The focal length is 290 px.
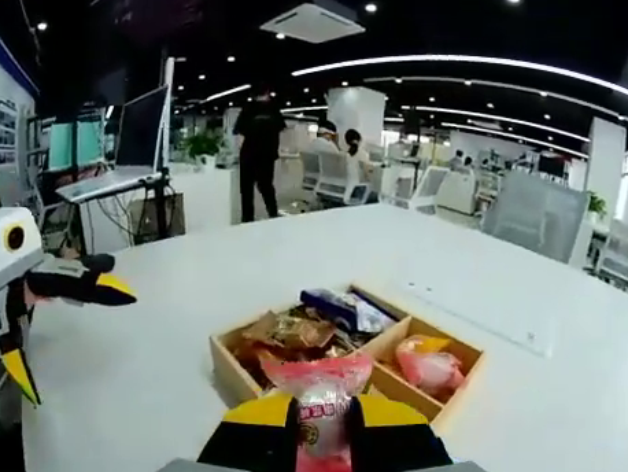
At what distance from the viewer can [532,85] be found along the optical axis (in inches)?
125.31

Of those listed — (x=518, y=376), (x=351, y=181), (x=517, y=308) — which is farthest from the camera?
(x=351, y=181)

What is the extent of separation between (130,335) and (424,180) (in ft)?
7.61

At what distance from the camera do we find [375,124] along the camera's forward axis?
562.0 cm

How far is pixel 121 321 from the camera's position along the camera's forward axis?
1.057ft

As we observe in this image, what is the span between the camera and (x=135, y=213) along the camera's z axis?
5.205 feet

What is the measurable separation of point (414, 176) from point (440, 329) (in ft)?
11.47

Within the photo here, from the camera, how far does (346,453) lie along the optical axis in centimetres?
8.6

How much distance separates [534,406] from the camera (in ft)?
0.68

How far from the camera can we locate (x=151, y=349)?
0.932 ft

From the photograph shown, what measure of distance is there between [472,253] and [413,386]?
57.7 cm

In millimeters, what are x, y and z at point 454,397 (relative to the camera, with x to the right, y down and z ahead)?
(117, 132, 192)

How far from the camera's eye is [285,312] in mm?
311

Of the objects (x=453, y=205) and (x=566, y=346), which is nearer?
(x=566, y=346)

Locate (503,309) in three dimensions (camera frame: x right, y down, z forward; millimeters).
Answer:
(330, 120, 412)

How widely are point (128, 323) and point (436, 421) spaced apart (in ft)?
1.25

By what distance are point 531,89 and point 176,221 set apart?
17.042 feet

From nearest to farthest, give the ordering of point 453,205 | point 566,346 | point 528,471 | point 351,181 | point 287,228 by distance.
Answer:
point 528,471 < point 566,346 < point 287,228 < point 351,181 < point 453,205

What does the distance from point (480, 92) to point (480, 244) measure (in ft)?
17.46

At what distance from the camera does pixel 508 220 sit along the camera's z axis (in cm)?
104.4

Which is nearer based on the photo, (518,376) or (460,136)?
(518,376)

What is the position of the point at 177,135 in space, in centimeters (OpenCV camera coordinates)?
(-282.1, -214.4, 528.2)

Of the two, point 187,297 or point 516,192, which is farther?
point 516,192
